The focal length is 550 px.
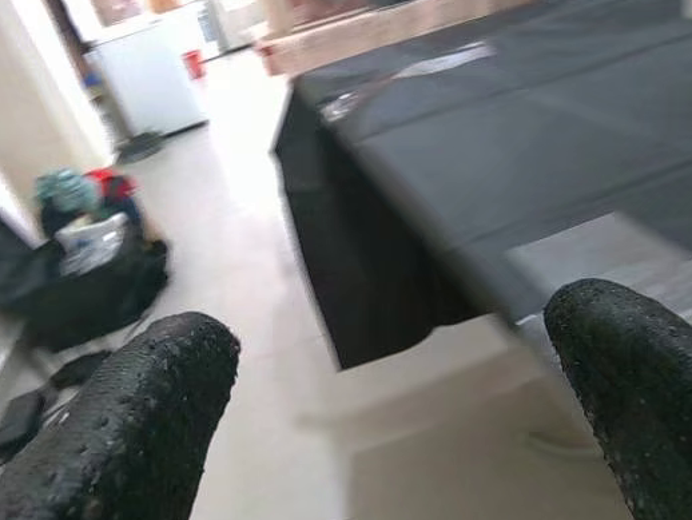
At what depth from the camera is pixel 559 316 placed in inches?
3.86

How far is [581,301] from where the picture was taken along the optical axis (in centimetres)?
9.3

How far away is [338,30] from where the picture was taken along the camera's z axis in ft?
3.679

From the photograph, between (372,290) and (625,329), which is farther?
(372,290)

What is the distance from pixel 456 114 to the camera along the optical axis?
397mm

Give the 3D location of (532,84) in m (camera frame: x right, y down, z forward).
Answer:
(0.140, -0.131, 0.410)

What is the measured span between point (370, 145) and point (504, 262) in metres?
0.202

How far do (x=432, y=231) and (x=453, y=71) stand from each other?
272 millimetres

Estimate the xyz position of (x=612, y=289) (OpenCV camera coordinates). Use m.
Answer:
(0.045, 0.005, 0.091)

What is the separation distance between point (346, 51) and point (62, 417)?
116.3 cm

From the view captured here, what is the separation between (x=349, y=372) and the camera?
1152mm

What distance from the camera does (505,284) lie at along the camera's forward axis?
0.718 ft

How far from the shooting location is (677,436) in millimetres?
66

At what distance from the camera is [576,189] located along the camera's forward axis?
26.2 cm

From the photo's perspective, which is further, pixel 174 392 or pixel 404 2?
pixel 404 2

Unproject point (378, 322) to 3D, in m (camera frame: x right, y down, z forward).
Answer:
(0.054, 0.105, 0.912)

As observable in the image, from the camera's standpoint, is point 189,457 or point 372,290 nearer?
point 189,457

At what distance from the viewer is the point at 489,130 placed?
35.6cm

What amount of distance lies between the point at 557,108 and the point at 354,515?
729 millimetres

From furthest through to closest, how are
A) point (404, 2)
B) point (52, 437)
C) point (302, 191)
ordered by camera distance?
point (404, 2) > point (302, 191) > point (52, 437)

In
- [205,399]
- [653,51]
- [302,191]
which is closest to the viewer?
[205,399]

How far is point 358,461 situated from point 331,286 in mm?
325

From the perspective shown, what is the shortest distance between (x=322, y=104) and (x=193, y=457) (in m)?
0.505
